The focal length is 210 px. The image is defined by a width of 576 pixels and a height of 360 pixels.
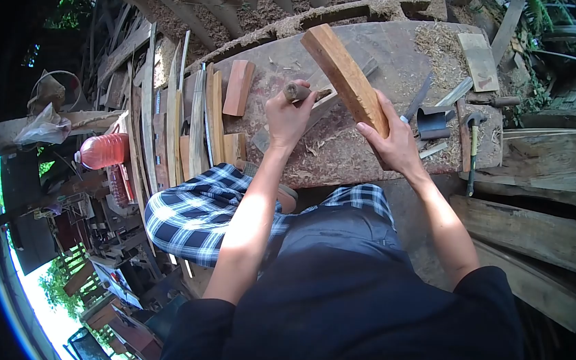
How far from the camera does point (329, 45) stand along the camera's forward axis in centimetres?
28.7

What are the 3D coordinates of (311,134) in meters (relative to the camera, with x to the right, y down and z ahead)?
(0.067, -0.132, 0.606)

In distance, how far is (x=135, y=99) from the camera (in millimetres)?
777

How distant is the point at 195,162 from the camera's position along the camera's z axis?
68.4 cm

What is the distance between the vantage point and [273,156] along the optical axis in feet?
1.138

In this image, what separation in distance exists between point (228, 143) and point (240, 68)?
0.241m

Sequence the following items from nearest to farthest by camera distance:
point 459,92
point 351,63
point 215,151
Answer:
point 351,63 → point 459,92 → point 215,151

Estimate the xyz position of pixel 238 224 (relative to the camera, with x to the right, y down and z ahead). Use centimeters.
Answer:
(-8.0, 7.0, 32.5)

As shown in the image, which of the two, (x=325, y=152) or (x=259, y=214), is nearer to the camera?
(x=259, y=214)

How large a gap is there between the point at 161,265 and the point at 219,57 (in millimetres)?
1955

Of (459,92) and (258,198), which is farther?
(459,92)

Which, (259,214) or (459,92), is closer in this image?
(259,214)

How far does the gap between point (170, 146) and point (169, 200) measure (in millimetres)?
508

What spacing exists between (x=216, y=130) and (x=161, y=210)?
40.3 cm

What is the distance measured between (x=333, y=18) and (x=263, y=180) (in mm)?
658

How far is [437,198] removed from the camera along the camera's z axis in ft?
0.912

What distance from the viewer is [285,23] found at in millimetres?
575

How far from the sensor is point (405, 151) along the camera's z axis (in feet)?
0.968

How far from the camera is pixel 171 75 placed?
0.666m

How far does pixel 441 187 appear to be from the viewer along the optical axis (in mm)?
1043

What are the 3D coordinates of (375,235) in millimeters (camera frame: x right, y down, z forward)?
(153, 99, 342)

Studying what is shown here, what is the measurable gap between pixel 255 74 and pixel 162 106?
17.79 inches

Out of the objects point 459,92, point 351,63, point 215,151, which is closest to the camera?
point 351,63
